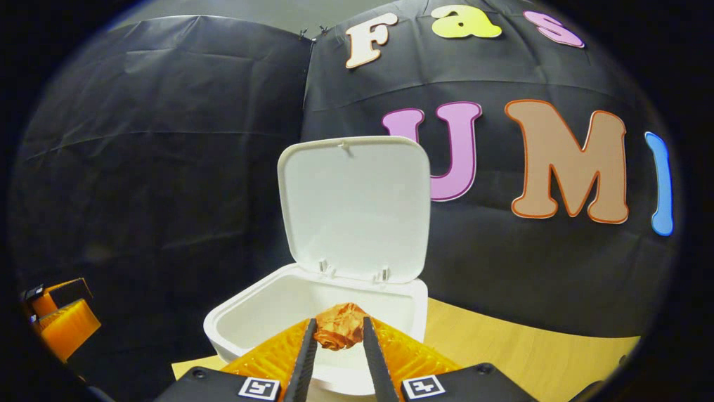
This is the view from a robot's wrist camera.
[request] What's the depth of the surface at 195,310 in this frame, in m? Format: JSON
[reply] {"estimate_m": 0.727}
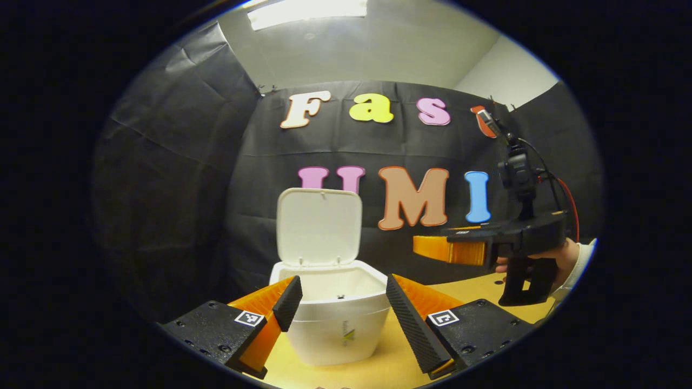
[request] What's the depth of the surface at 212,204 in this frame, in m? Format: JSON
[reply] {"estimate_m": 0.619}
